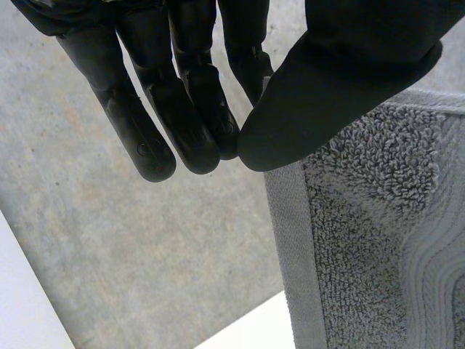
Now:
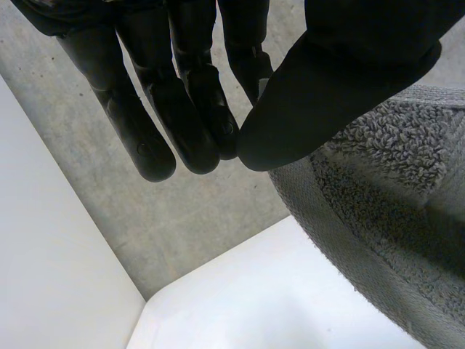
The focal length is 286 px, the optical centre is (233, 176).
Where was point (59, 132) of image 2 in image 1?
[31, 221]
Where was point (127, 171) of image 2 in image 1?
[99, 259]
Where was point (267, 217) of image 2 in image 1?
[243, 304]
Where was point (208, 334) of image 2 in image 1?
out of view
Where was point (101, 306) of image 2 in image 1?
out of view
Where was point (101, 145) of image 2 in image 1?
[73, 233]
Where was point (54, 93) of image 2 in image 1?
[29, 182]
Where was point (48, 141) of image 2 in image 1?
[18, 230]
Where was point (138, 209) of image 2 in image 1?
[108, 299]
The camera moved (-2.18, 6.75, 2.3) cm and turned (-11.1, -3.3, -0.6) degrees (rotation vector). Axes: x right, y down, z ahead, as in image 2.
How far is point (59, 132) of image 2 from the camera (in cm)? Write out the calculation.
Same point in image 1: (31, 221)
Lens distortion: small
Without the rotation = (31, 221) rotated by (11.1, 3.3, 0.6) degrees = (57, 163)
Shift in y = 163 - 132 = 31 px
Pixels from centre = 163 - 176 = -13 px
Depth = (focal length × move down - pixels from centre × move ahead) / shift = (286 × 6.75 - (-13) × 2.3) / 31 = (1930.5 - (-29.9)) / 31 = 1960.4 / 31 = 63.2 cm
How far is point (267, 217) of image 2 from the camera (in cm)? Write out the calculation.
Same point in image 1: (243, 304)
Lens distortion: small
Without the rotation = (243, 304) rotated by (11.1, 3.3, 0.6) degrees = (257, 243)
Shift in y = 243 - 217 = 26 px
Pixels from centre = 243 - 176 = 67 px
Depth = (focal length × move down - pixels from centre × move ahead) / shift = (286 × 6.75 - 67 × 2.3) / 26 = (1930.5 - 154.1) / 26 = 1776.4 / 26 = 68.3 cm
